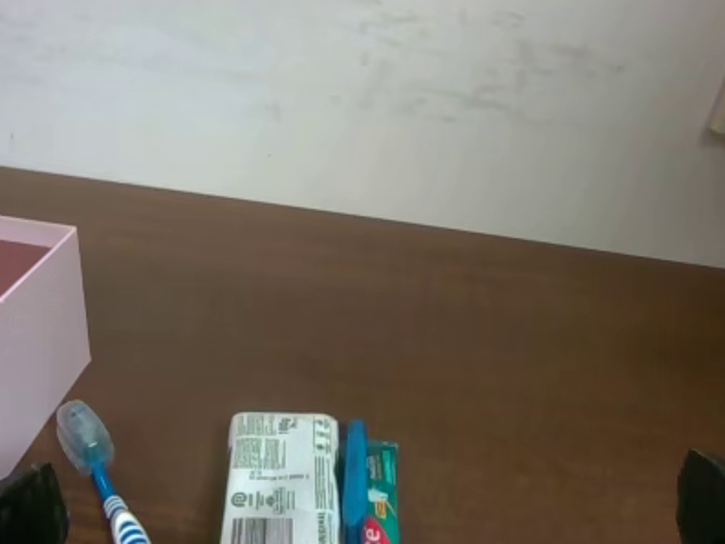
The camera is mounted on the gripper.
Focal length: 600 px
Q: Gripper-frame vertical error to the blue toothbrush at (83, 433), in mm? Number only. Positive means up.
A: -119
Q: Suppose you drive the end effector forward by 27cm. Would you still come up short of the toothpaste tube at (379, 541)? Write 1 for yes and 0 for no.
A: 0
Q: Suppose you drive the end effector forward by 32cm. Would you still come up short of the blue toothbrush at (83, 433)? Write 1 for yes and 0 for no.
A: 0
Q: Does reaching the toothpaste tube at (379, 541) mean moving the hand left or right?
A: right
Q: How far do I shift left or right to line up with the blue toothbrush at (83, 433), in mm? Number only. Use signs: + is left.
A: 131
